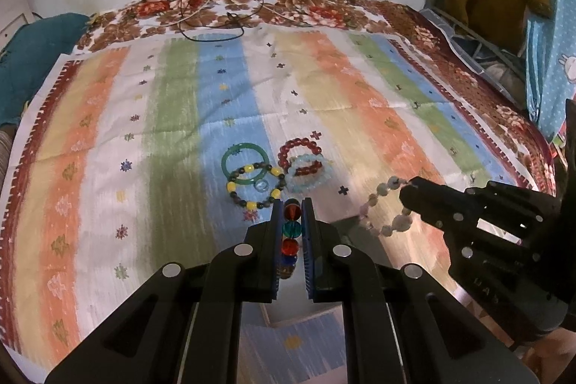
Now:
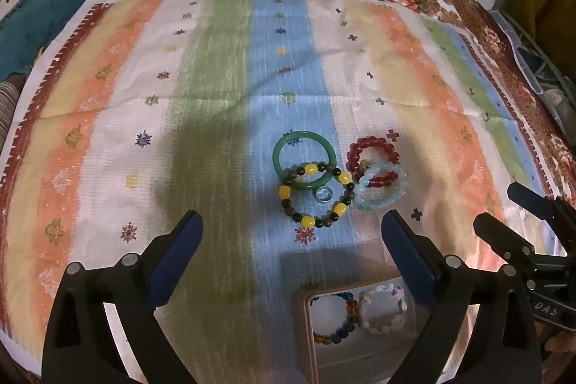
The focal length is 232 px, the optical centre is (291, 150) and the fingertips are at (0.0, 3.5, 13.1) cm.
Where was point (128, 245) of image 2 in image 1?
[122, 241]
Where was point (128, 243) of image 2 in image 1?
[122, 240]
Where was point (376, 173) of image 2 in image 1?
[301, 164]
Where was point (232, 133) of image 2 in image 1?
[190, 153]
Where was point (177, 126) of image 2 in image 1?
[150, 153]
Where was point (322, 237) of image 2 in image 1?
[264, 215]
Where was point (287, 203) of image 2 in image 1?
[234, 194]
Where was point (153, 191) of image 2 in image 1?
[138, 200]
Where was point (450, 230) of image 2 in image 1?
[379, 199]
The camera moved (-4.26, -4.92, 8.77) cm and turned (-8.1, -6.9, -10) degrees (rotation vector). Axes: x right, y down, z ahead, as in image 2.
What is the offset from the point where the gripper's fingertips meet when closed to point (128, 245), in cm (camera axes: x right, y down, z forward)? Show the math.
Same point in image 1: (122, 241)
Lens distortion: too large to triangulate
Depth ≈ 18.0 cm
Right of the camera ≈ -16.8 cm
Down from the camera ≈ 9.8 cm
From the fingertips = (right, down, depth) - fingertips = (-16.8, 9.8, 18.0) - (0.0, 3.5, 13.1) = (-16.8, 6.3, 4.9) cm
If I closed now, would that point be between the fingertips? no
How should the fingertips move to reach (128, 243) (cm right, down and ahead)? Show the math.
Same point in image 1: (122, 240)
Lens distortion: too large to triangulate
Depth ≈ 18.0 cm
Right of the camera ≈ -16.7 cm
Down from the camera ≈ 9.6 cm
From the fingertips = (right, down, depth) - fingertips = (-16.7, 9.6, 18.0) - (0.0, 3.5, 13.1) = (-16.7, 6.1, 4.9) cm
If I closed now, would that point be between the fingertips? no
